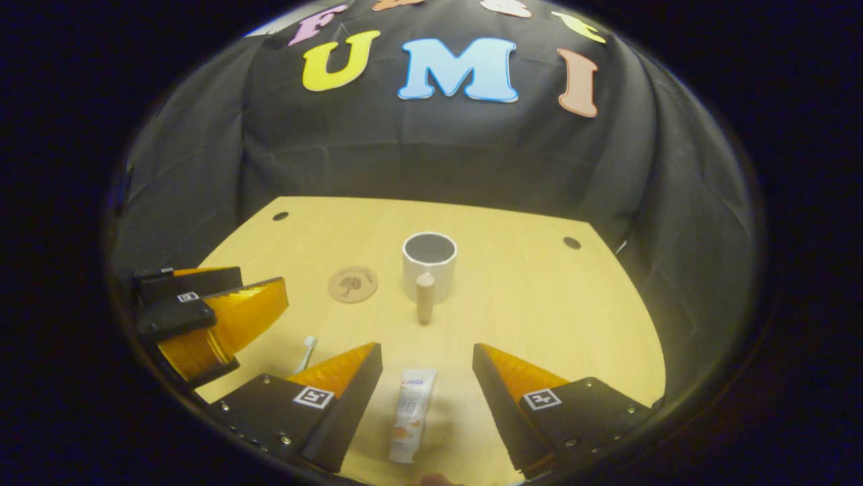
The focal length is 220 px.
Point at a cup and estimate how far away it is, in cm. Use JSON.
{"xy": [429, 250], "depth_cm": 34.0}
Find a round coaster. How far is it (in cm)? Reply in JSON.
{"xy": [352, 285], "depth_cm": 35.1}
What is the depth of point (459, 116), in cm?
50.4
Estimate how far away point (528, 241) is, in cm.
47.9
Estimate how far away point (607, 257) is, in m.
0.43
